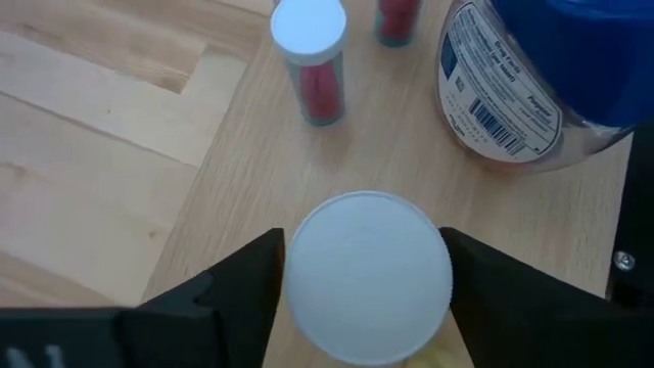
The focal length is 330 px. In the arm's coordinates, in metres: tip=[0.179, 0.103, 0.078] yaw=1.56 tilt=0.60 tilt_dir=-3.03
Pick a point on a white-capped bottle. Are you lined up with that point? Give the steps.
White-capped bottle: at (369, 276)
Going straight down, the gripper lands at: (364, 242)
Offset right in the picture ≈ 0.000 m
Offset up in the picture ≈ -0.011 m
Picture right, in the arm's axes = (cos(yaw), sin(yaw)) = (cos(1.56), sin(1.56)) = (0.011, 1.000)
Picture up, in the arm's axes = (-sin(yaw), cos(yaw)) = (-1.000, 0.011)
Move = offset right · picture right + offset up · picture up = 0.000 · (0.011, 1.000) + (-0.011) · (-1.000, 0.011) = (0.011, 0.000) m
New position = tip + move = (0.179, 0.103) + (0.011, 0.000) = (0.190, 0.103) m
Distance to move = √(0.011² + 0.000²) = 0.011 m
Lined up (within 0.02 m)? 0.011 < 0.02, so yes
